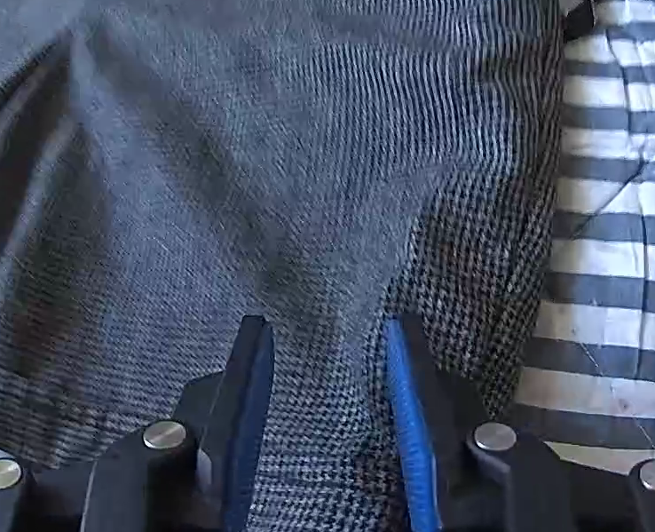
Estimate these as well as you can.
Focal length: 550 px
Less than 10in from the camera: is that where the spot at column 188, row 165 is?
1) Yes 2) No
1) Yes
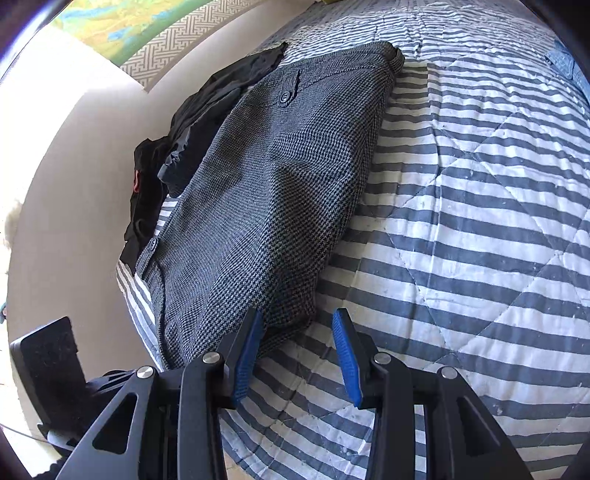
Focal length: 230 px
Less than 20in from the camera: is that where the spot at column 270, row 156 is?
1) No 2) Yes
2) Yes
